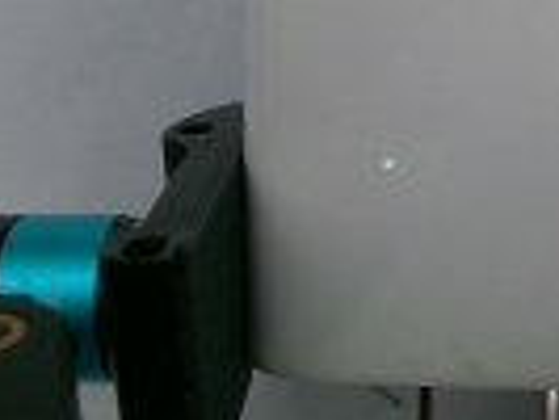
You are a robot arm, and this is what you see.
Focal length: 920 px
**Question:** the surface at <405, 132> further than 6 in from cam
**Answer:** no

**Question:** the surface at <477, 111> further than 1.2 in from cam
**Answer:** yes

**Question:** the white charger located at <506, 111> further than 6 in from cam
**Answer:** no

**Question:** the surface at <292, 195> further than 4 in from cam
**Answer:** no

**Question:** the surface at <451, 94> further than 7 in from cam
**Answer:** no

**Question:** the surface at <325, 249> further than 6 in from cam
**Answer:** no

